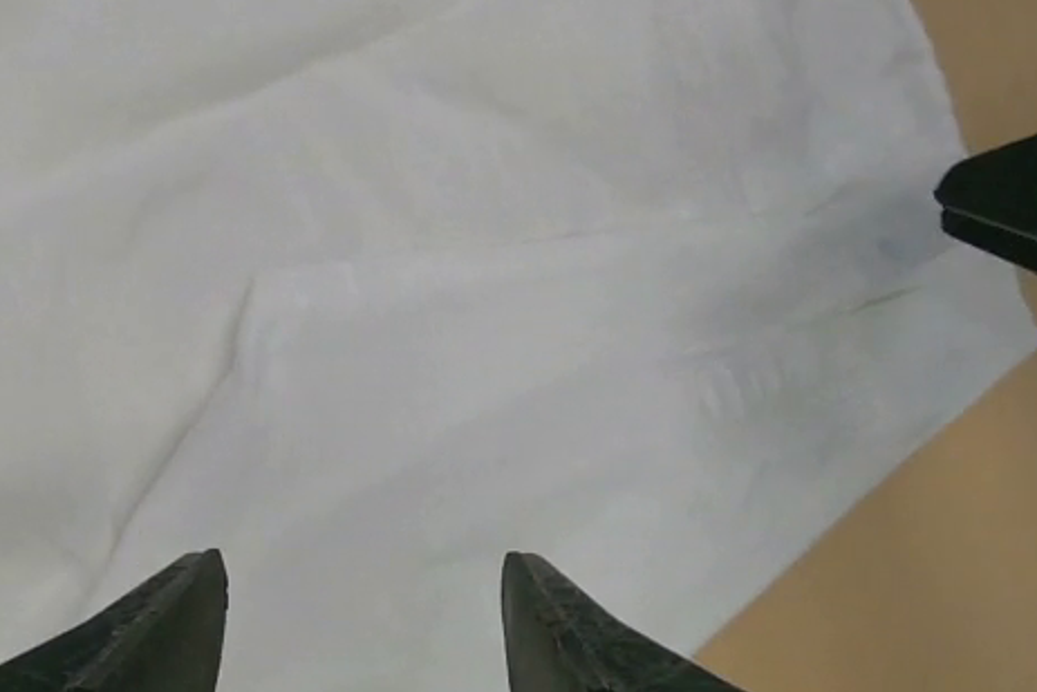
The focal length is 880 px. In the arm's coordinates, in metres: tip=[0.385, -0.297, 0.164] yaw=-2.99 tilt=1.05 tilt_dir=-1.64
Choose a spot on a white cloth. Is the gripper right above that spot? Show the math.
White cloth: at (368, 258)
Going straight down, the gripper lands at: (216, 574)
Offset right in the image: about 0.051 m
Offset up in the image: about 0.112 m
Image right, in the arm's axes = (cos(yaw), sin(yaw)) = (cos(-2.99), sin(-2.99)) = (-0.989, -0.151)
Image up, in the arm's axes = (-sin(yaw), cos(yaw)) = (0.151, -0.989)
Move = offset right * image right + offset up * image up = 0.051 * (-0.989, -0.151) + 0.112 * (0.151, -0.989) = (-0.034, -0.118) m
Goal = tip + move = (0.385, -0.297) + (-0.034, -0.118) = (0.351, -0.415) m
Length of the move = sqrt((-0.034)^2 + (-0.118)^2) = 0.123 m
Lined up (within 0.02 m)? 0.123 >= 0.02, so no
